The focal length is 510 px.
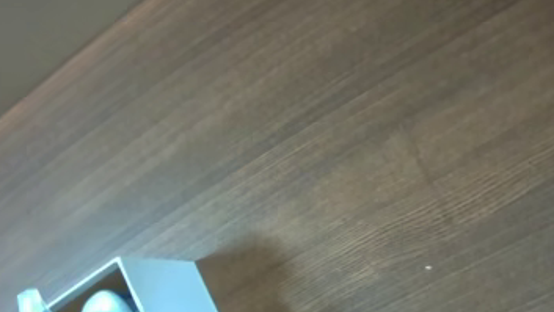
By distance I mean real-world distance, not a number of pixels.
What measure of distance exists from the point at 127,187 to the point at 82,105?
0.118m

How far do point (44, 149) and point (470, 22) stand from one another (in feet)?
1.532

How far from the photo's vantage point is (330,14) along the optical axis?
0.485 meters

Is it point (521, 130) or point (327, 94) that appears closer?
point (521, 130)

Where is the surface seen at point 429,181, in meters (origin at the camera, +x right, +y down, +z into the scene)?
(0.126, 0.021, 0.410)

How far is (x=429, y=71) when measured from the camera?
17.01 inches

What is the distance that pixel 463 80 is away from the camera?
0.418m

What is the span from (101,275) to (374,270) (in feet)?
0.709

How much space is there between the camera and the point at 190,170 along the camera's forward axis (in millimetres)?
509

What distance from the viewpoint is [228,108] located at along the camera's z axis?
0.508 metres

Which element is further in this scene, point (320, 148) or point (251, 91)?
point (251, 91)

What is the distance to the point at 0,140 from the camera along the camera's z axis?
630 mm

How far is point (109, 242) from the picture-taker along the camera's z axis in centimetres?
53.0

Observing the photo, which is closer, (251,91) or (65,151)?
(251,91)

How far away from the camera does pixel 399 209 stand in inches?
16.33

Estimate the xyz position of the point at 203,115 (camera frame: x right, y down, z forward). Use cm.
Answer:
(-7.1, -3.9, 51.8)

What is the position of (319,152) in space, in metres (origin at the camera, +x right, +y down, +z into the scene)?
(0.039, -0.002, 0.457)

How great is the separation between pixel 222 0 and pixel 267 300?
0.304m

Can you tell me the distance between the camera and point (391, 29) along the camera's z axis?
45.6 centimetres

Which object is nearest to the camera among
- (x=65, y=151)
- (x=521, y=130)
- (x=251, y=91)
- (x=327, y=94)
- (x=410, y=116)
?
(x=521, y=130)

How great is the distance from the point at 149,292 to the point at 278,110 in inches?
7.85

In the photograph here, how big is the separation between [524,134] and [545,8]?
4.16 inches

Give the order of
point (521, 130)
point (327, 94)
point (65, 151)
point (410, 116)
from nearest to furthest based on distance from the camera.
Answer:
point (521, 130), point (410, 116), point (327, 94), point (65, 151)
